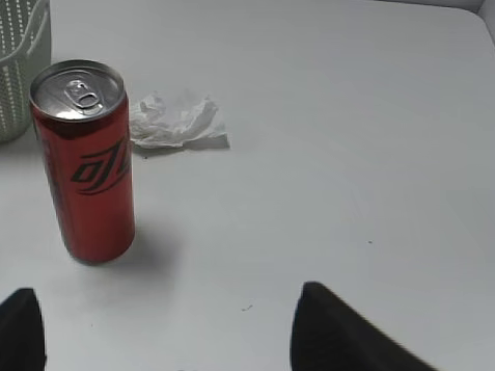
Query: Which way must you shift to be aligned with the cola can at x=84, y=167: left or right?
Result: left
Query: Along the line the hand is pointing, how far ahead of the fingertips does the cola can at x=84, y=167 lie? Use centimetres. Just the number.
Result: 18.8
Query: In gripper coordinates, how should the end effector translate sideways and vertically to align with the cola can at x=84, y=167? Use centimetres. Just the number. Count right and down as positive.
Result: -4.8, 2.2
